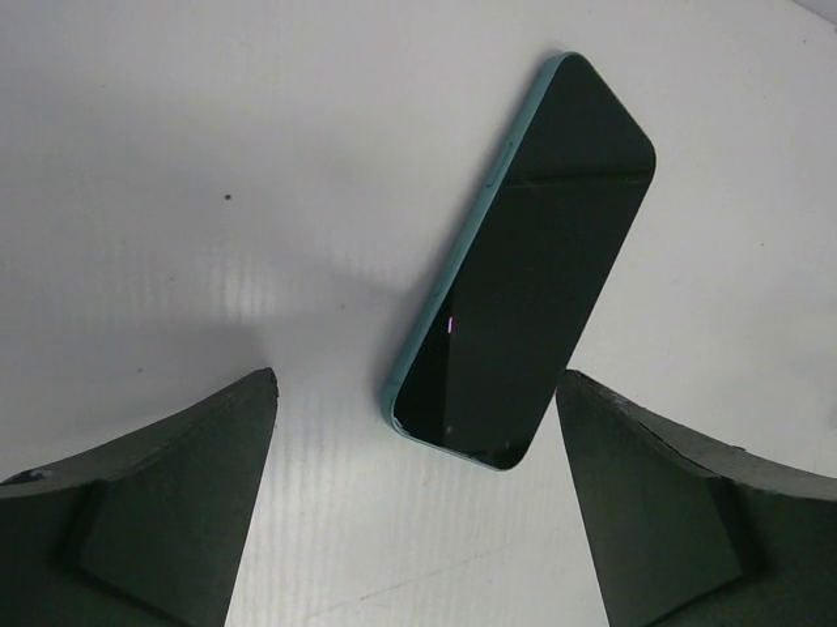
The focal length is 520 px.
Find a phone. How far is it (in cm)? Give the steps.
Location: (468, 388)
Edges: (441, 448), (612, 92)
Apparent size = √((612 - 441)² + (448 - 92)²) = 395 px
Physical size ≈ 14.6 cm
Distance from the camera = focal length × physical size / apparent size = 520 × 14.6 / 395 = 19.2 cm
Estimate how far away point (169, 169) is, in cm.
12.9
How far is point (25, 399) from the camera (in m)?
0.123
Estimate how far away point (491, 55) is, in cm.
16.9
